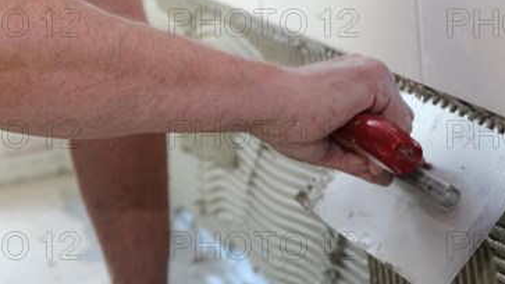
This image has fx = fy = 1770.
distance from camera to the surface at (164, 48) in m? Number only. 1.31
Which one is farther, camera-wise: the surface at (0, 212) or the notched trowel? surface at (0, 212)
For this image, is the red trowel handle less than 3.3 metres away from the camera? Yes.
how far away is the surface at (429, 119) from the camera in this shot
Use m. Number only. 1.50
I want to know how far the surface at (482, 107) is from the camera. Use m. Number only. 1.43
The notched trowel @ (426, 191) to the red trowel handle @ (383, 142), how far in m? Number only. 0.09
